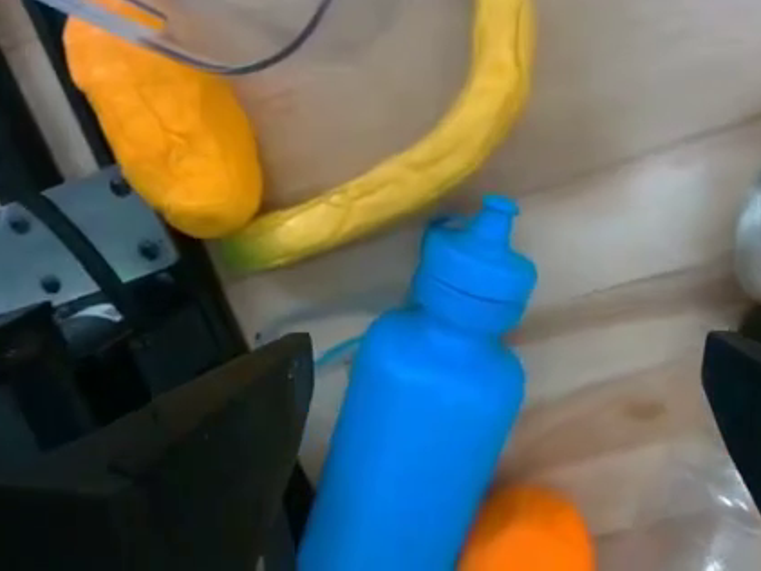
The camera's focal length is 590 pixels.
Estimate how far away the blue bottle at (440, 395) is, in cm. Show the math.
Physical size ≈ 7.0 cm
Opposite edges: (351, 369), (516, 417)
Size in pixels = √((516 − 351)² + (417 − 369)²) = 172 px
Depth = focal length × physical size ÷ size in pixels = 590 × 7.0 ÷ 172 = 24.0 cm
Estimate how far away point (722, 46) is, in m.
0.245
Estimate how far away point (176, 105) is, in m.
0.225
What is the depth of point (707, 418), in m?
0.287
